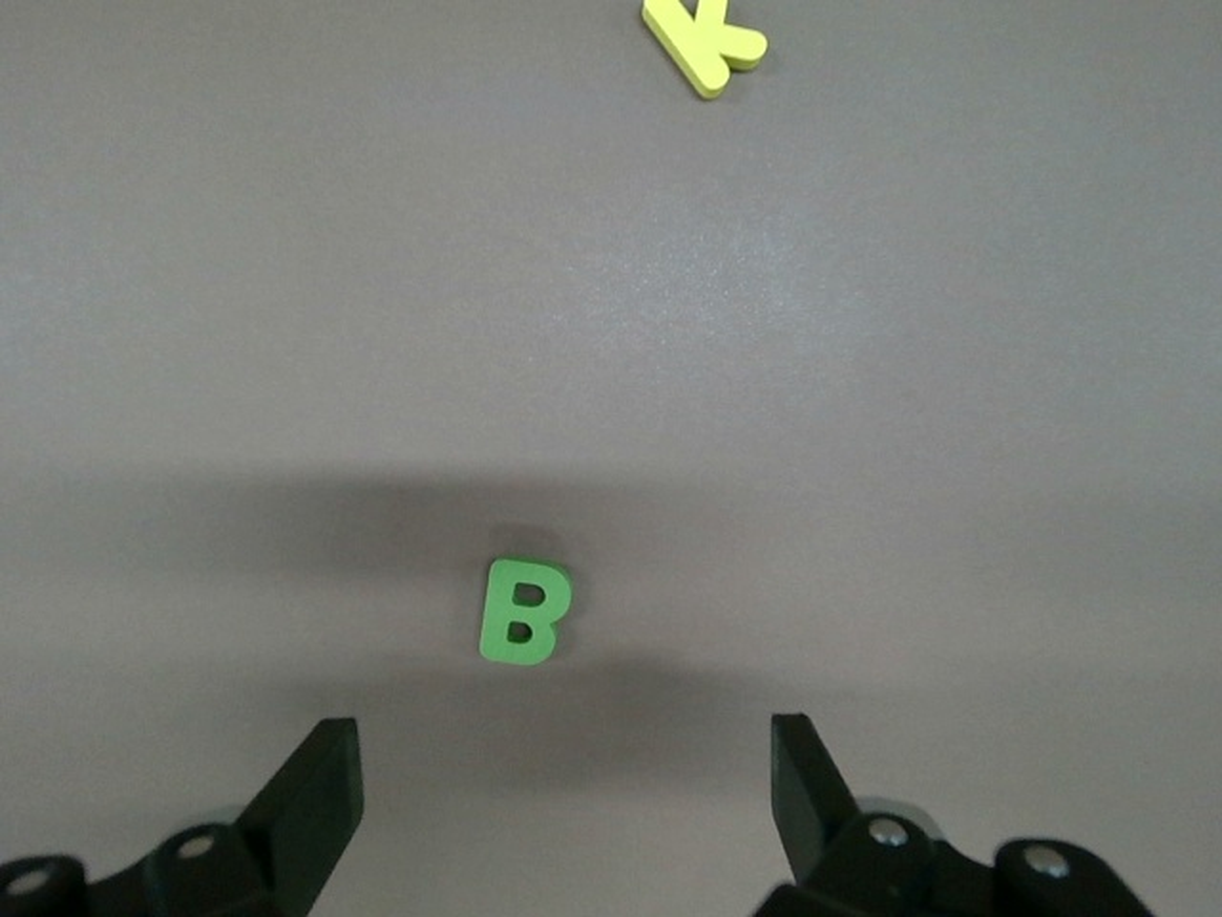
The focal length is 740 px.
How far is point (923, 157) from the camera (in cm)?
21.7
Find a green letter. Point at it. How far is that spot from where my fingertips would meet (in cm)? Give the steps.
Where the fingertips would meet: pixel (566, 730), depth ≈ 16.4 cm
Green letter: pixel (527, 600), depth ≈ 22.2 cm
Ahead = object depth − fingertip depth = 22.2 − 16.4 = 5.8 cm
Right of the fingertips ≈ -1.5 cm
Down from the fingertips ≈ -1.8 cm
Distance = √(ahead² + right² + down²) = √(5.8² + (-1.5)² + (-1.8)²) = 6.3 cm
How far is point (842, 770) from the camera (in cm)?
23.3
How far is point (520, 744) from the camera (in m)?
0.228
